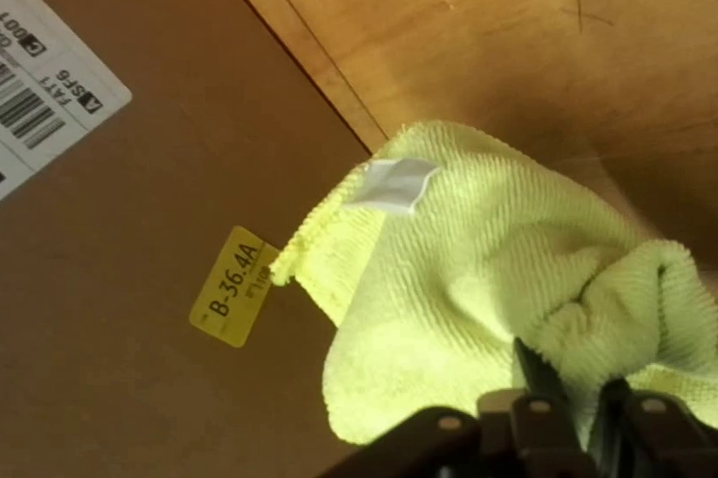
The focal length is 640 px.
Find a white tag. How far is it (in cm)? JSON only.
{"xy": [393, 185], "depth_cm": 17.8}
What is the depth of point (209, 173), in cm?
25.7
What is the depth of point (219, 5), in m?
0.280
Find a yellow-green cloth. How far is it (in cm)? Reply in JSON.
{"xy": [443, 262], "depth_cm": 17.4}
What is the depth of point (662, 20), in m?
0.216
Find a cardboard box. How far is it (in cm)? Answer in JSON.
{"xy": [102, 366], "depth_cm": 21.5}
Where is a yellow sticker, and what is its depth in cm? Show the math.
Location: (233, 286)
Endpoints: (209, 272), (264, 300)
Apparent size = √((264 - 209)² + (300 - 272)²) = 62 px
Actual size ≈ 2.4 cm
Distance from the camera = focal length × actual size / apparent size = 640 × 2.4 / 62 = 24.8 cm
